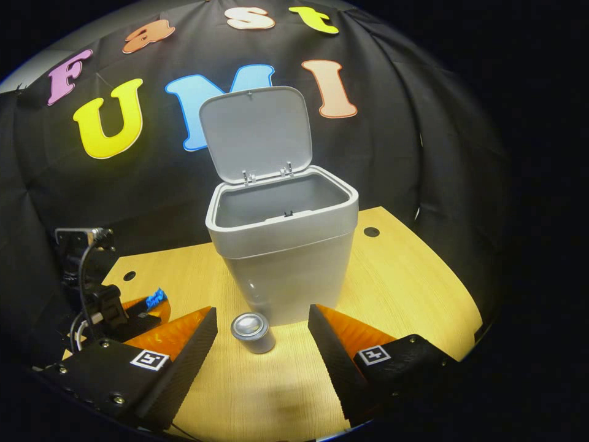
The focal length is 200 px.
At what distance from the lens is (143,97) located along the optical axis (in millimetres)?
339

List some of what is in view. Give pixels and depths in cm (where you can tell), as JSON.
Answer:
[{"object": "desktop", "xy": [401, 288], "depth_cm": 40.9}, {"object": "bin", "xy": [284, 264], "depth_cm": 25.2}, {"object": "can", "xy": [253, 331], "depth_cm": 24.9}, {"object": "paper", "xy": [156, 298]}]

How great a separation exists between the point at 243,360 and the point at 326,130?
751 millimetres

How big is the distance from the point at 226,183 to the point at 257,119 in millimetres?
151

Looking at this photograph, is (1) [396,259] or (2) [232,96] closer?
(2) [232,96]

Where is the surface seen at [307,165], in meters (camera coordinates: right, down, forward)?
(0.028, -0.126, 0.381)

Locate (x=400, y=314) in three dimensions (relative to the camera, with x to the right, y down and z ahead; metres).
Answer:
(0.250, 0.230, 0.348)

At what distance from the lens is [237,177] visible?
0.354 m

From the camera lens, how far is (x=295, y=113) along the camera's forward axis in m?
0.314

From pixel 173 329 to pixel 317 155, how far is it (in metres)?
0.647

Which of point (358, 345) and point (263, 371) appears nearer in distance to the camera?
point (358, 345)

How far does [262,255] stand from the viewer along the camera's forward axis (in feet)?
0.769

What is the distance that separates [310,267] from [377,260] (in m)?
0.321

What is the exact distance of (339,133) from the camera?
60.7 cm

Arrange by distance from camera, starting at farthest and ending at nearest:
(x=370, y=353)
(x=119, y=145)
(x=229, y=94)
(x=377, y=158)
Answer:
(x=377, y=158) → (x=119, y=145) → (x=229, y=94) → (x=370, y=353)

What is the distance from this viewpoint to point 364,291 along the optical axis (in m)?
0.419

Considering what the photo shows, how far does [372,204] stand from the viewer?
30.27 inches

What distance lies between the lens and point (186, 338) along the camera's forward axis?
0.269 feet
